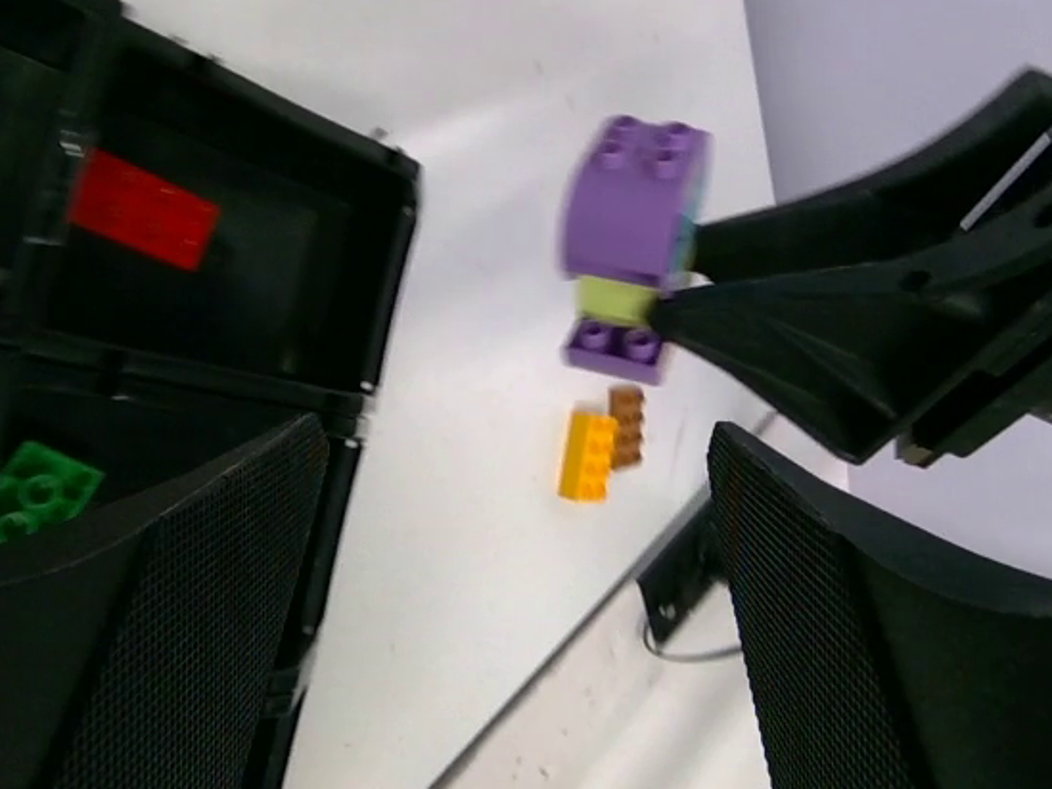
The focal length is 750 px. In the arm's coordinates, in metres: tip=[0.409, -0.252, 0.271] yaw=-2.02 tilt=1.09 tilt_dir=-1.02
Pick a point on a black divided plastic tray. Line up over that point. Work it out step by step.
Black divided plastic tray: at (142, 364)
Going straight down, the gripper lands at: (179, 369)
Error right in the picture ≈ -0.013 m
Error up in the picture ≈ 0.002 m
Picture right, in the arm's axes = (cos(yaw), sin(yaw)) = (cos(-2.02), sin(-2.02)) = (-0.434, -0.901)
Picture up, in the arm's axes = (-sin(yaw), cos(yaw)) = (0.901, -0.434)
Move = error right × picture right + error up × picture up = -0.013 × (-0.434, -0.901) + 0.002 × (0.901, -0.434) = (0.007, 0.011) m
Goal = tip + move = (0.409, -0.252) + (0.007, 0.011) = (0.416, -0.241) m
Length of the move = √(0.007² + 0.011²) = 0.013 m
Lined up already (within 0.02 m)? 0.013 < 0.02, so yes
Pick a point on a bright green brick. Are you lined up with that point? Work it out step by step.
Bright green brick: at (614, 301)
Going straight down, the gripper lands at: (179, 369)
Error right in the picture ≈ 0.073 m
Error up in the picture ≈ 0.026 m
Picture right, in the arm's axes = (cos(yaw), sin(yaw)) = (cos(-2.02), sin(-2.02)) = (-0.434, -0.901)
Picture up, in the arm's axes = (-sin(yaw), cos(yaw)) = (0.901, -0.434)
Move = error right × picture right + error up × picture up = 0.073 × (-0.434, -0.901) + 0.026 × (0.901, -0.434) = (-0.008, -0.077) m
Goal = tip + move = (0.409, -0.252) + (-0.008, -0.077) = (0.401, -0.329) m
Length of the move = √((-0.008)² + (-0.077)²) = 0.077 m
Lined up (within 0.02 m)? 0.077 ≥ 0.02, so no
